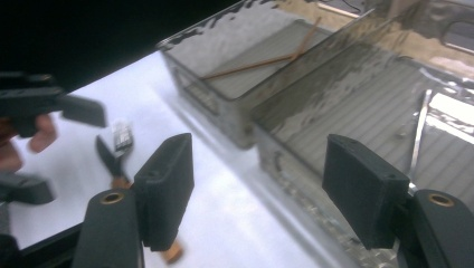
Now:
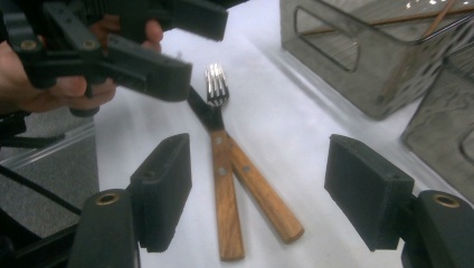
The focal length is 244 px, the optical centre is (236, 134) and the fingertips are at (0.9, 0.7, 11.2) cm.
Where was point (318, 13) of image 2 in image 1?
[185, 75]
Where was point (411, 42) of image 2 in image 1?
[237, 99]
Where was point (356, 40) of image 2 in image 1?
[209, 96]
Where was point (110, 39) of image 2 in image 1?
out of view
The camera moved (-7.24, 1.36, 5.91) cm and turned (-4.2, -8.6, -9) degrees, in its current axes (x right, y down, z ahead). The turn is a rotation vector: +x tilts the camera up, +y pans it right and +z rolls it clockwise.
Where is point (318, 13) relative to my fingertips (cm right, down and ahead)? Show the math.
In image 1: (185, 75)
Lens distortion: small
Without the rotation = (185, 75) rotated by (4.2, 8.6, 9) degrees = (233, 52)
Disparity in x = 233 - 318 = -85 px
Pixels from centre = 233 - 236 = -3 px
Depth = (focal length * move right - pixels from centre * move ahead) / disparity = (244 * (-7.24) - (-3) * 5.91) / (-85) = (-1766.56 - (-17.73)) / (-85) = -1748.83 / (-85) = 20.6 cm
Right of the camera = (x - centre x) * depth / focal length = (318 - 236) * 20.6 / 244 = 6.9 cm
Down from the camera = (y - centre y) * depth / focal length = (13 - 134) * 20.6 / 244 = -10.2 cm
Offset = (right, down, depth) - fingertips = (6.9, -10.2, 20.6) - (0.9, 0.7, 11.2) = (6.0, -10.9, 9.4) cm
Would the fingertips close on that exact spot? no
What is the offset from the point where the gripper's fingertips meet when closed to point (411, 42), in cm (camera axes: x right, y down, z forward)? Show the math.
In image 1: (237, 99)
Lens distortion: small
Without the rotation = (237, 99) rotated by (4.2, 8.6, 9) degrees = (281, 83)
Disparity in x = 281 - 411 = -130 px
Pixels from centre = 281 - 236 = 45 px
Depth = (focal length * move right - pixels from centre * move ahead) / disparity = (244 * (-7.24) - 45 * 5.91) / (-130) = (-1766.56 - 265.95) / (-130) = -2032.51 / (-130) = 15.6 cm
Right of the camera = (x - centre x) * depth / focal length = (411 - 236) * 15.6 / 244 = 11.2 cm
Down from the camera = (y - centre y) * depth / focal length = (42 - 134) * 15.6 / 244 = -5.9 cm
Offset = (right, down, depth) - fingertips = (11.2, -5.9, 15.6) - (0.9, 0.7, 11.2) = (10.3, -6.6, 4.4) cm
Would the fingertips close on that exact spot? no
